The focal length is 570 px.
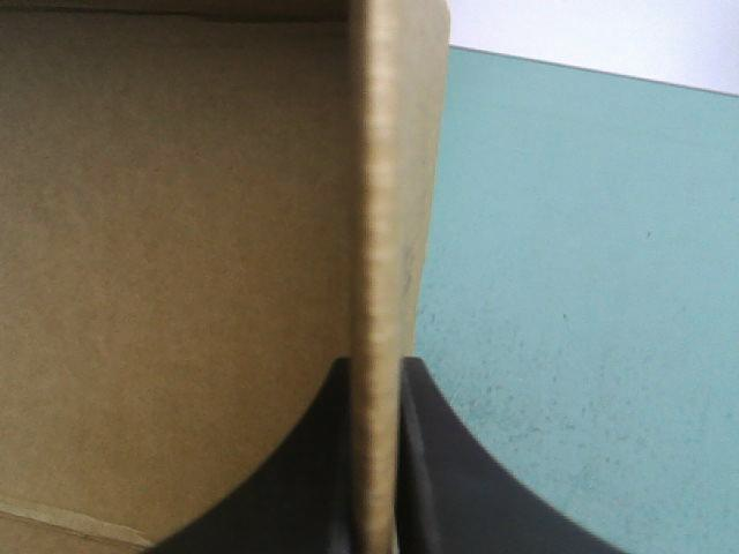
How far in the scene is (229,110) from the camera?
174mm

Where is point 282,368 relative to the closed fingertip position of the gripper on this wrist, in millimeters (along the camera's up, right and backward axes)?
(-6, -29, -61)

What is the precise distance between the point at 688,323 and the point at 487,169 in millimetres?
169

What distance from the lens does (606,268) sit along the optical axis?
0.389 meters

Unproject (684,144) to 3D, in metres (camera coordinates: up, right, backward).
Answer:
(0.079, 0.236, -0.431)

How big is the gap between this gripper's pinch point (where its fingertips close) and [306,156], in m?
0.081

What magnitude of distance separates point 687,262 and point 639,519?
170 millimetres

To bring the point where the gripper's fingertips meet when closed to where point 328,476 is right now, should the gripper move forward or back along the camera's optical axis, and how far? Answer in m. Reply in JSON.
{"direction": "back", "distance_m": 0.046}

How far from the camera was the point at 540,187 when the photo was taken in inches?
16.50

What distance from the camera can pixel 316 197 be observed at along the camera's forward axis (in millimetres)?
174

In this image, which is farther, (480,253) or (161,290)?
(480,253)

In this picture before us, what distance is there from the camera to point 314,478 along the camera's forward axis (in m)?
0.076

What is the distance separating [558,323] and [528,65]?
0.223 meters

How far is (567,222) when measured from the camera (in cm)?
40.6

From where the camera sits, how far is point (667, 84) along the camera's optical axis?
0.459m

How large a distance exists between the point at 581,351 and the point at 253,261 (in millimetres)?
260

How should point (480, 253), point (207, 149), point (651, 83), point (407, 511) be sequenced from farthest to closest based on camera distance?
point (651, 83) → point (480, 253) → point (207, 149) → point (407, 511)

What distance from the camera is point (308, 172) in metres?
0.173

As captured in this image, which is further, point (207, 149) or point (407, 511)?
point (207, 149)

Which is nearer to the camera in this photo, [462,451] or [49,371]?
[462,451]

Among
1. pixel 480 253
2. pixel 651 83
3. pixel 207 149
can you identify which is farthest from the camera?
pixel 651 83

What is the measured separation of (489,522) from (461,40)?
0.475 metres

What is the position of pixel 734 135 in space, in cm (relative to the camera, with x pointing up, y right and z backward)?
(8.6, 27.6, -43.3)

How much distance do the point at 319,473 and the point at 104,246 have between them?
0.138 meters

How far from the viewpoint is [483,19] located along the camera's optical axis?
0.497m

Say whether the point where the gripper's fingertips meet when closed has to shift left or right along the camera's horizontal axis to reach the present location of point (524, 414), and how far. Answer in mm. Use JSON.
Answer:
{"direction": "right", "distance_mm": 94}

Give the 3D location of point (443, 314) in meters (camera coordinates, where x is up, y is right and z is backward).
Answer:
(-0.043, 0.050, -0.379)
